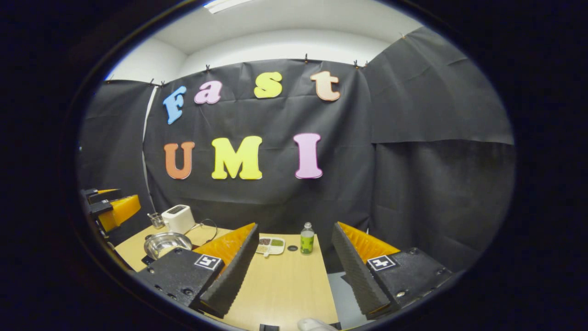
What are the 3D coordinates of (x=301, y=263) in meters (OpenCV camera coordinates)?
(0.028, 0.489, 0.550)

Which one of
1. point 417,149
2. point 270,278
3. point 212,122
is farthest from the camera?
point 212,122

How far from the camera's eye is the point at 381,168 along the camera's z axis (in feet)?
2.636

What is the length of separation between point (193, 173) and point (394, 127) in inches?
52.56

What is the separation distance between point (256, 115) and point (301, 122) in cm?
30.8

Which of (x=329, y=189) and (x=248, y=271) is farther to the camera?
(x=329, y=189)

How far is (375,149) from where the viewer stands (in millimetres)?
878

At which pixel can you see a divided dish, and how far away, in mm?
[270, 245], 685 mm

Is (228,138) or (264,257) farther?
(228,138)

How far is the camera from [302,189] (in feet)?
3.057

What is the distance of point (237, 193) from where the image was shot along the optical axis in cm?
92.5

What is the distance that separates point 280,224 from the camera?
3.133 ft

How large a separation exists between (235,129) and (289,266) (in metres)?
0.956

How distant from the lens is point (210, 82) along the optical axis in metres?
0.839

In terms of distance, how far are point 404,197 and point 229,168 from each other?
1.075m

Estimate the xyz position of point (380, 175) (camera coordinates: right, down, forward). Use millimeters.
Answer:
(529, 42, 811)

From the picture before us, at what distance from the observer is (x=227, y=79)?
84.9 centimetres

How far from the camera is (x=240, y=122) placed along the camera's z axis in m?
0.905
